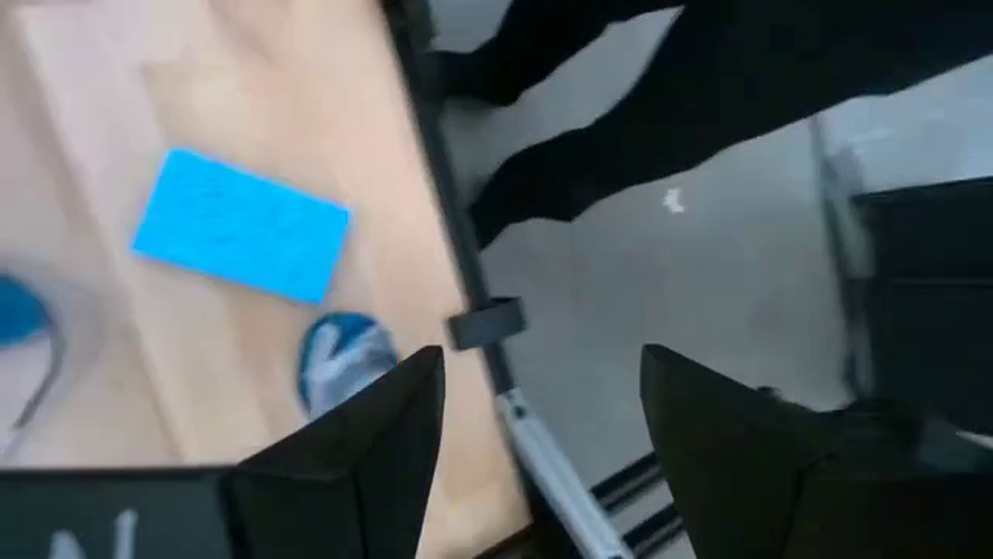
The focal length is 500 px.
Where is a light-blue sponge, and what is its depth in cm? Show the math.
Position in the image: (233, 225)
Endpoints: (225, 278), (262, 178)
Span in the image = √((262 - 225)² + (278 - 178)²) = 107 px
Physical span ≈ 6.2 cm
Depth = focal length × physical span / span in the image = 500 × 6.2 / 107 = 29.0 cm
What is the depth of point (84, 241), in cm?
27.1
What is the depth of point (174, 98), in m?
0.29
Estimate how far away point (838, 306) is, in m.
1.97
